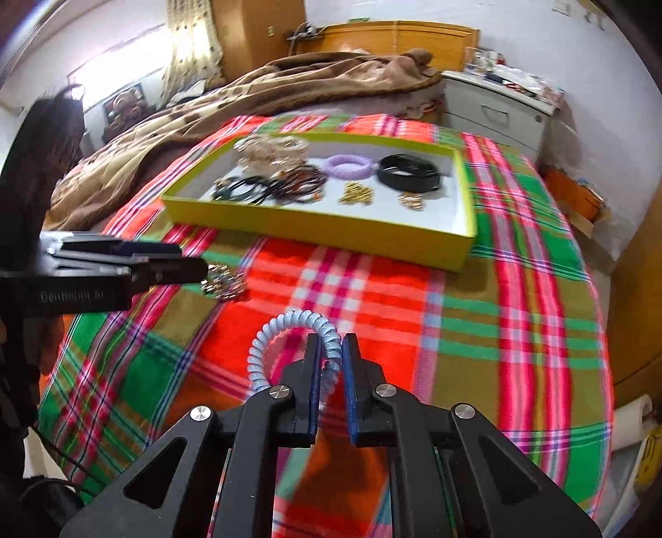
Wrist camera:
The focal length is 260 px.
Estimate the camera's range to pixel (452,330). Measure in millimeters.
138 mm.
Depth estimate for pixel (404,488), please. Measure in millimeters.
39 mm.
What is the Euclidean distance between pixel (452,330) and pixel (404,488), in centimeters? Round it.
12 cm.
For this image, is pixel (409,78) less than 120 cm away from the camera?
Yes.
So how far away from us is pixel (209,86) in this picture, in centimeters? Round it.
165 cm.
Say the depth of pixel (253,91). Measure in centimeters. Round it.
85 cm.
